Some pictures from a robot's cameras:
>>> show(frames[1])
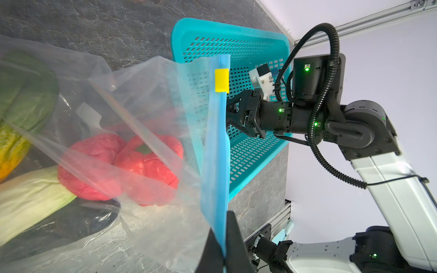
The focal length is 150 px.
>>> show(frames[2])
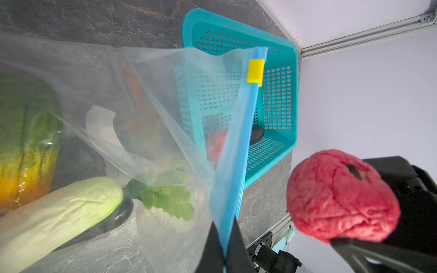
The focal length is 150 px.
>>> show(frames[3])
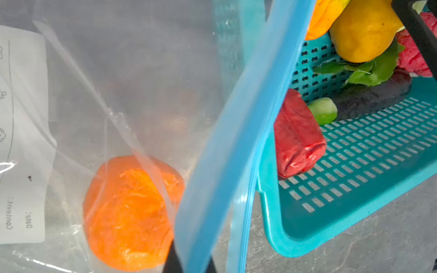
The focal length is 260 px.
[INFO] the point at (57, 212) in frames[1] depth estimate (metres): 0.20
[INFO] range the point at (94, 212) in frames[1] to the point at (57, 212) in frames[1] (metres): 0.04
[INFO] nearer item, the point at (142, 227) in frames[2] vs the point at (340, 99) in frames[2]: point at (142, 227) in frames[2]
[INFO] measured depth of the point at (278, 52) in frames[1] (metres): 0.39
